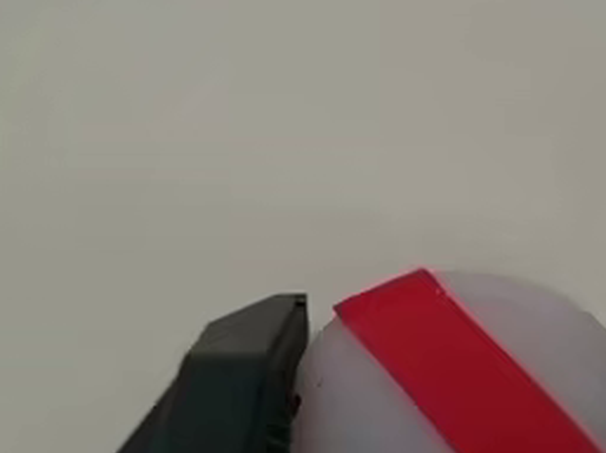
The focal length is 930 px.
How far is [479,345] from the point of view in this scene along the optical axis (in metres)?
0.09

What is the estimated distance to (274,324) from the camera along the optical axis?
84 millimetres

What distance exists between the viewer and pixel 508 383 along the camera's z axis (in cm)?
8.2

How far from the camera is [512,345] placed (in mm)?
86

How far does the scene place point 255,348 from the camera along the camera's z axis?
77 millimetres

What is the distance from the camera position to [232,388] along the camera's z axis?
72 millimetres

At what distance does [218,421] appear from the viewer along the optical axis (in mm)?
69

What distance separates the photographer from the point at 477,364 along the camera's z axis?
84 mm

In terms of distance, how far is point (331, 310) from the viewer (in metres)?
0.10
